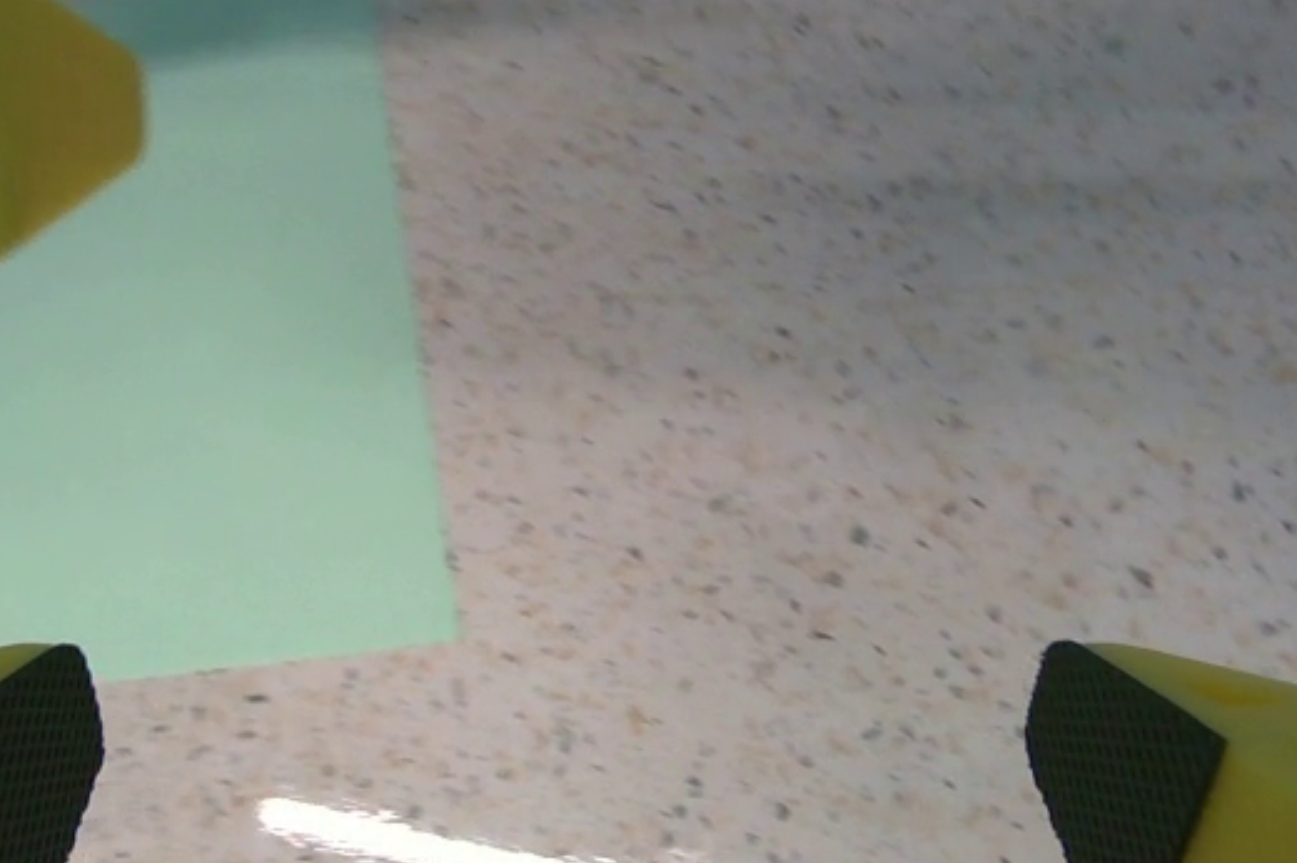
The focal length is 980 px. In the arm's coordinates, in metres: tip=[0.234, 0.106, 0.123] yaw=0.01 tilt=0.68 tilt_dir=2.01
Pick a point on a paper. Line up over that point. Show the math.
Paper: at (173, 397)
Going straight down, the gripper lands at: (743, 570)
Offset right in the image: about -0.147 m
Offset up in the image: about 0.041 m
Image right, in the arm's axes = (cos(yaw), sin(yaw)) = (cos(0.01), sin(0.01)) = (1.000, 0.010)
Image up, in the arm's axes = (-sin(yaw), cos(yaw)) = (-0.010, 1.000)
Move = offset right * image right + offset up * image up = -0.147 * (1.000, 0.010) + 0.041 * (-0.010, 1.000) = (-0.147, 0.040) m
New position = tip + move = (0.234, 0.106) + (-0.147, 0.040) = (0.087, 0.146) m
Distance to move = sqrt((-0.147)^2 + 0.040^2) = 0.152 m
Lined up already (within 0.02 m)? 0.152 >= 0.02, so no
